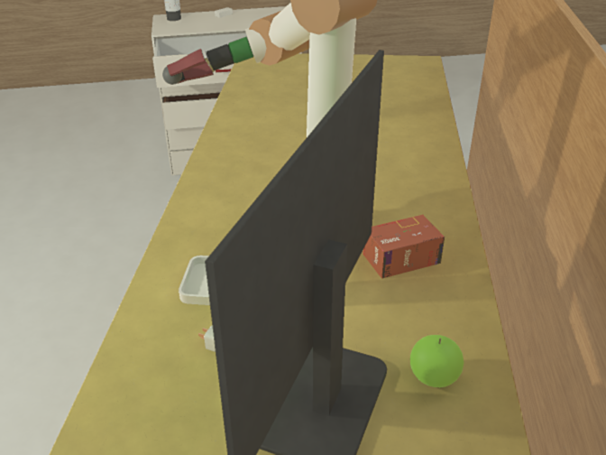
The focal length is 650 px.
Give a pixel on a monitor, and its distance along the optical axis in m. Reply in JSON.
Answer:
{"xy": [300, 292], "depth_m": 0.764}

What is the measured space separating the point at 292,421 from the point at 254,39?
2.665 ft

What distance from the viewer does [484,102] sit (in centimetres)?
208.4

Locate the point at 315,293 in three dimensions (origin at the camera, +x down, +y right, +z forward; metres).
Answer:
(0.083, 0.015, 0.811)

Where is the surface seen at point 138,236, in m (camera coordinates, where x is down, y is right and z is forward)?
(0.037, -0.641, 2.504)

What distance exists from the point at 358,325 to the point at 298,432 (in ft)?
0.81

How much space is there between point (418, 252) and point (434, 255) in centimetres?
3.7

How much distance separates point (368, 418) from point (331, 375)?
0.10 metres

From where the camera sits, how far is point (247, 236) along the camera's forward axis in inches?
22.54

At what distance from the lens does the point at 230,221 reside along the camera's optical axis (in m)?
1.35

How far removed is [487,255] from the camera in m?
1.93

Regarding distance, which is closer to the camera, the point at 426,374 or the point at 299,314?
the point at 299,314

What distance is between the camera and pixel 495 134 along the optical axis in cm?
189.8

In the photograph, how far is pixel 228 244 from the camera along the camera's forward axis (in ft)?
1.76

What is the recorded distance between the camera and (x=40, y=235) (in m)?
2.52

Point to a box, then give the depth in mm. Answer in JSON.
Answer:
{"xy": [404, 246], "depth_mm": 1176}

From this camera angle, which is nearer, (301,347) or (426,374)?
(301,347)

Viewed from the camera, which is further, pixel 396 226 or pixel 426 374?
pixel 396 226

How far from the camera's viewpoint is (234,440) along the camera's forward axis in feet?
2.15
